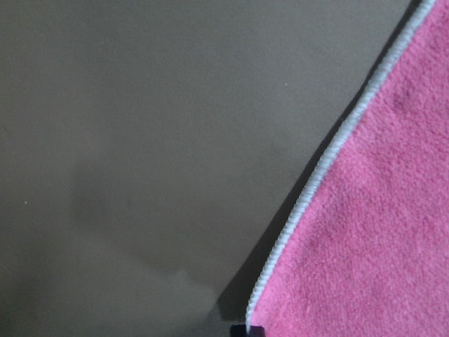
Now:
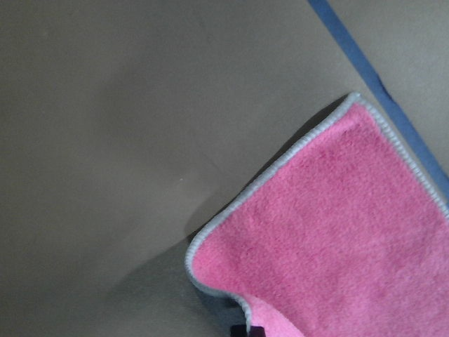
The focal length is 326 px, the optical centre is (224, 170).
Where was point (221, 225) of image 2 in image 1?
[352, 134]
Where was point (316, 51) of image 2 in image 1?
out of view
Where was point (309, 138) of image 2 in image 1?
out of view
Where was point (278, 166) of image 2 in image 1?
[411, 31]
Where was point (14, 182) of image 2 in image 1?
[87, 142]
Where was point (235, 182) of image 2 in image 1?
[355, 71]
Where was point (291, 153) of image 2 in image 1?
[426, 7]
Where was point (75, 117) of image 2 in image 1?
[137, 42]
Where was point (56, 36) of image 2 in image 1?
out of view
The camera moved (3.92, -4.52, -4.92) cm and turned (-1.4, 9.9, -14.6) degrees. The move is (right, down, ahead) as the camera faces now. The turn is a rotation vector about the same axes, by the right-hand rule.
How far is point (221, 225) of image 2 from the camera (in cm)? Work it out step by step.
Same point in image 1: (352, 134)
Lens distortion: small
With the camera's turn undone = (352, 134) rotated by (1.4, -9.9, 14.6) degrees = (297, 153)
Parallax in x = 297 - 221 = 76 px
Pixels from centre = 297 - 224 = 73 px
Depth = (focal length * move right - pixels from centre * move ahead) / parallax = (326 * 3.92 - 73 * (-4.92)) / 76 = (1277.92 - (-359.16)) / 76 = 1637.08 / 76 = 21.5 cm
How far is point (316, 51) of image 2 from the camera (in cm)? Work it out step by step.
Same point in image 1: out of view, so can't triangulate
Estimated depth ≈ 20.9 cm
